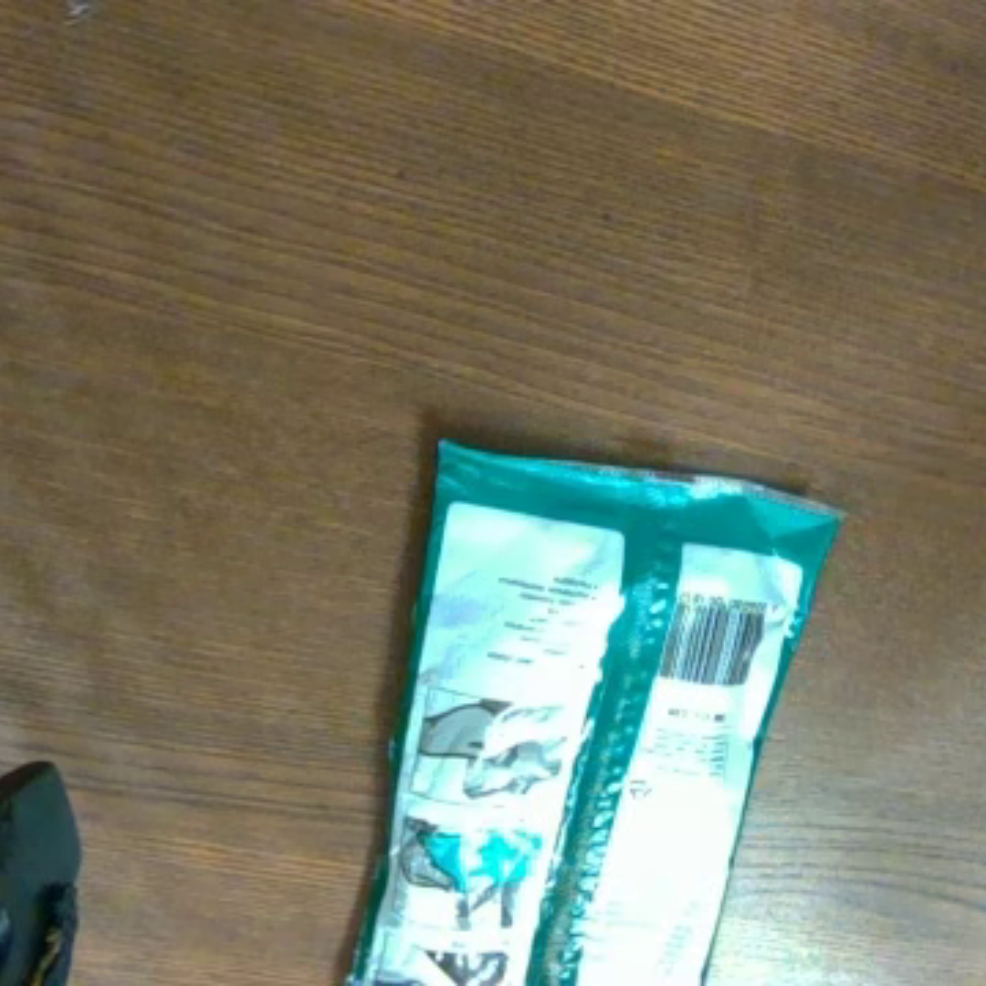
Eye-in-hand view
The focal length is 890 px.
Prompt: Is the claw left of the green-and-white plastic packet?
Response: Yes

Prompt: What lateral direction should the gripper take to retreat from the barcode?
Response: Left

Prompt: Would a 79 millimetres advance along the gripper axis leave the fingertips short of the level of the green-and-white plastic packet?
Response: Yes

Prompt: Does moving the gripper forward 110 millimetres result in the fingertips passing the barcode?
Response: No

